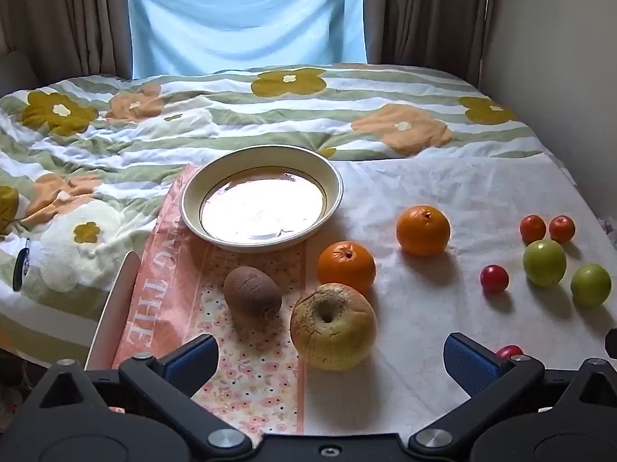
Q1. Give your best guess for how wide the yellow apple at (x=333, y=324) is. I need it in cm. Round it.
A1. It's about 7 centimetres across.

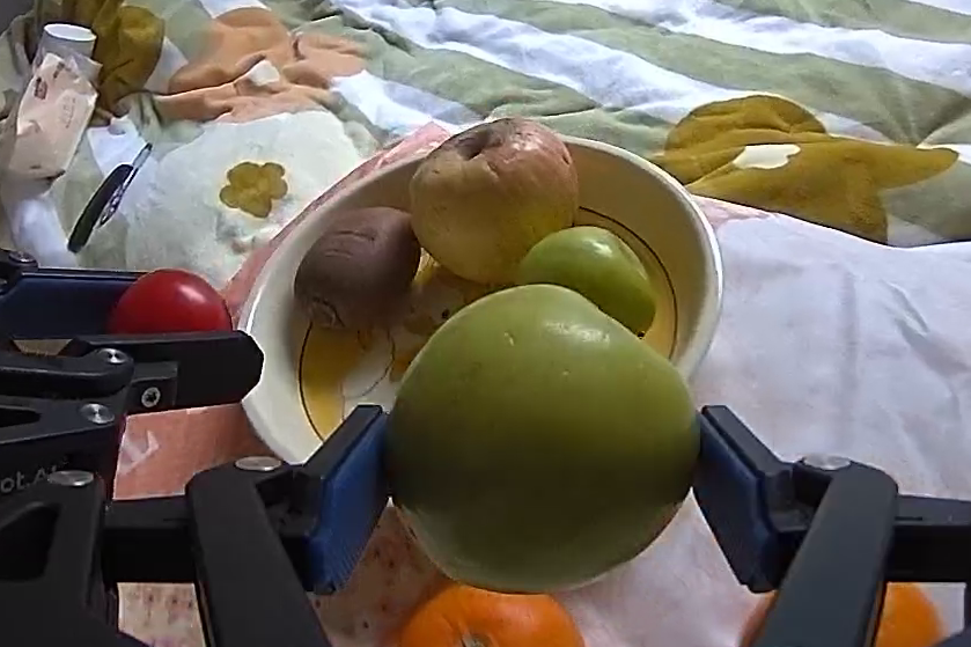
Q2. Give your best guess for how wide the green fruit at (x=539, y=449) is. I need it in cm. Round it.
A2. It's about 5 centimetres across.

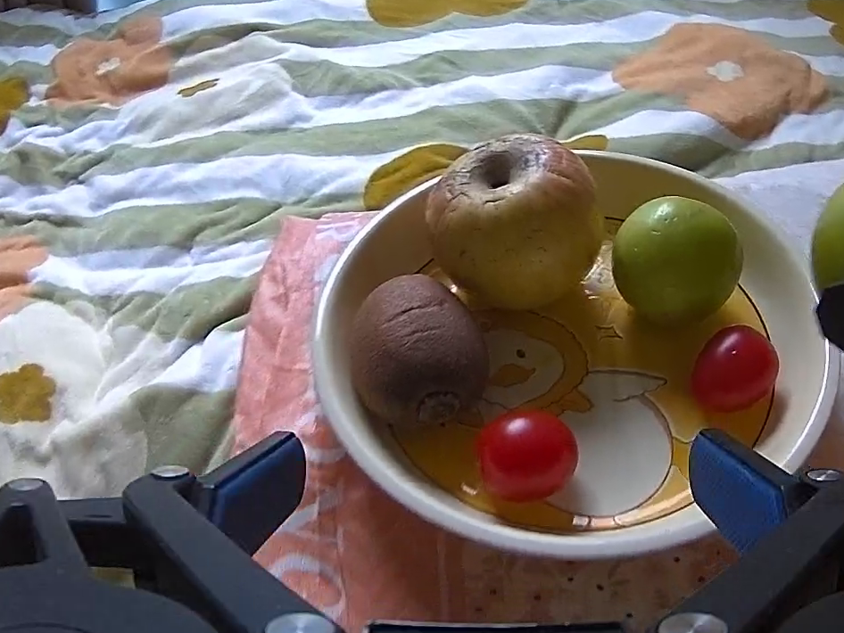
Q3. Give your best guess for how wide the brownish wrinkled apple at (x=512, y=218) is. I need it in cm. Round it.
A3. It's about 6 centimetres across.

